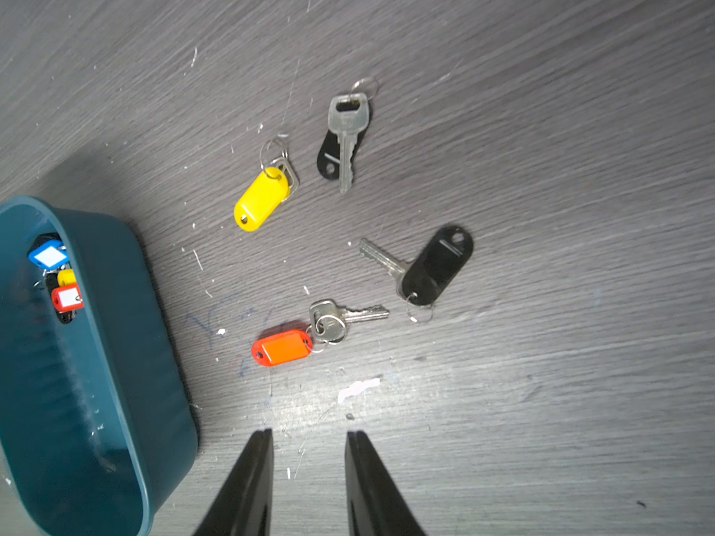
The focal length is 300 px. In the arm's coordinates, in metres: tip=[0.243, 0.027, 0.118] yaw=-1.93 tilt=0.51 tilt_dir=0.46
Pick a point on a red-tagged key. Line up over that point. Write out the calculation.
Red-tagged key: pixel (284, 346)
Spot straight below the gripper: (386, 334)
Error right in the image ≈ -0.071 m
Error up in the image ≈ -0.015 m
Image right, in the arm's axes = (cos(yaw), sin(yaw)) = (cos(-1.93), sin(-1.93)) = (-0.352, -0.936)
Image up, in the arm's axes = (-sin(yaw), cos(yaw)) = (0.936, -0.352)
Move = error right × image right + error up × image up = -0.071 × (-0.352, -0.936) + (-0.015) × (0.936, -0.352) = (0.011, 0.072) m
New position = tip + move = (0.243, 0.027) + (0.011, 0.072) = (0.254, 0.099) m
Length of the move = √(0.011² + 0.072²) = 0.073 m
Already lined up (within 0.02 m)? 0.073 ≥ 0.02, so no
